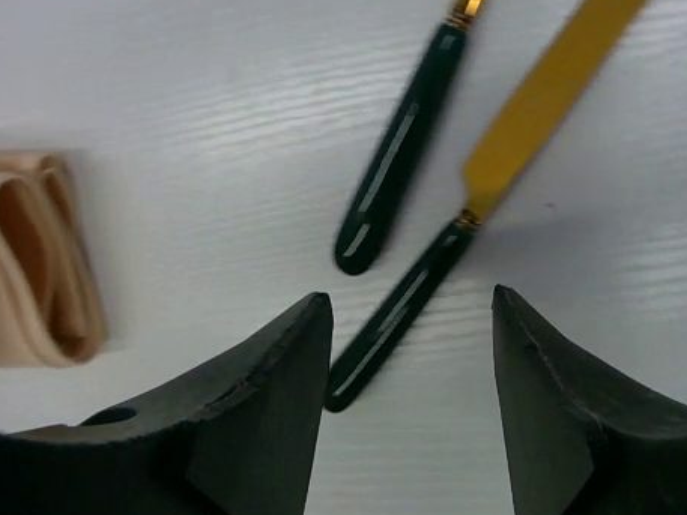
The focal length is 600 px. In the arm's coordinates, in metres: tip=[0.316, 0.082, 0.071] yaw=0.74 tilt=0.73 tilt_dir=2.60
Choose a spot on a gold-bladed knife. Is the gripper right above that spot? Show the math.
Gold-bladed knife: pixel (587, 51)
Where the gripper would land: (445, 269)
Offset right in the picture ≈ 0.041 m
Offset up in the picture ≈ 0.063 m
Picture right, in the arm's axes = (cos(yaw), sin(yaw)) = (cos(0.74), sin(0.74)) = (0.738, 0.674)
Picture up, in the arm's axes = (-sin(yaw), cos(yaw)) = (-0.674, 0.738)
Move = offset right × picture right + offset up × picture up = 0.041 × (0.738, 0.674) + 0.063 × (-0.674, 0.738) = (-0.012, 0.074) m
Goal = tip + move = (0.316, 0.082) + (-0.012, 0.074) = (0.304, 0.156) m
Length of the move = √((-0.012)² + 0.074²) = 0.075 m
Lined up (within 0.02 m)? 0.075 ≥ 0.02, so no
